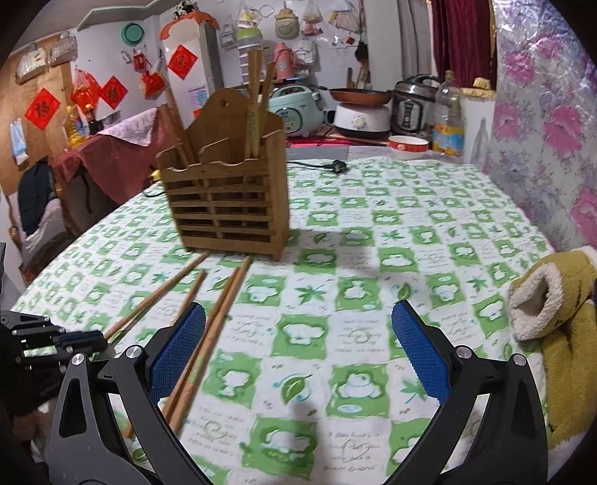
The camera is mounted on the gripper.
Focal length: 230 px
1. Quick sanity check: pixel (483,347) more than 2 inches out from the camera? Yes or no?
yes
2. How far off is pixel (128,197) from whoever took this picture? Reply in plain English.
The depth of pixel (128,197) is 54.9 inches.
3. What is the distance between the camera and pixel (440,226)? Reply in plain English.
Pixel (440,226) sits 11.3 inches from the camera.
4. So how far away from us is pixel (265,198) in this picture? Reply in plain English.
The picture puts pixel (265,198) at a depth of 8.9 inches.
